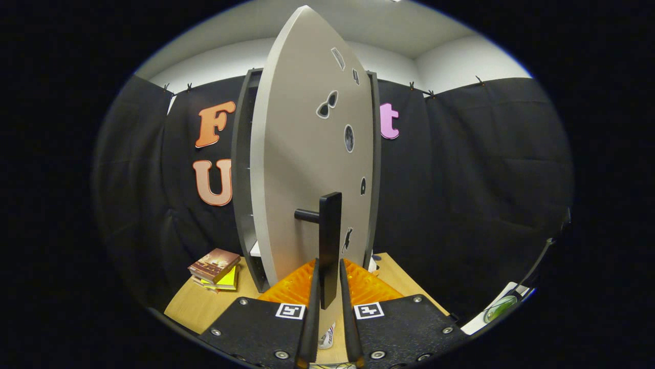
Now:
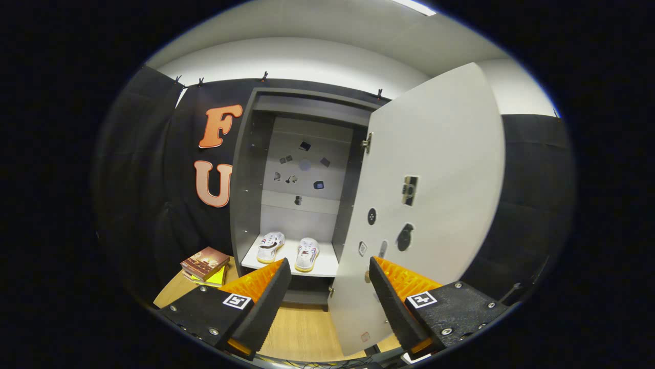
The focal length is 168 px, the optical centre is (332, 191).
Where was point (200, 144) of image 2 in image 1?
[197, 144]
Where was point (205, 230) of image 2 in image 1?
[211, 232]
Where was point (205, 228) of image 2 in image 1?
[211, 230]
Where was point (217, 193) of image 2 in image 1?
[219, 191]
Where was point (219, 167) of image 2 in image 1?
[218, 163]
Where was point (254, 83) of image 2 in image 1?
[243, 80]
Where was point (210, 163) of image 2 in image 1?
[209, 161]
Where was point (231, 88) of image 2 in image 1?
[220, 88]
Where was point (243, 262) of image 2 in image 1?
[255, 251]
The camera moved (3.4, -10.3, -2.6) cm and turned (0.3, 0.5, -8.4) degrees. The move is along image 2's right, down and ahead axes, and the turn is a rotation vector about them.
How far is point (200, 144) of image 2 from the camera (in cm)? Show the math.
Match in image 1: (197, 144)
Lens distortion: too large to triangulate
Depth by eye ≈ 70.9 cm
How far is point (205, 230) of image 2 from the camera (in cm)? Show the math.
Match in image 1: (211, 232)
Lens distortion: too large to triangulate
Depth by eye ≈ 81.6 cm
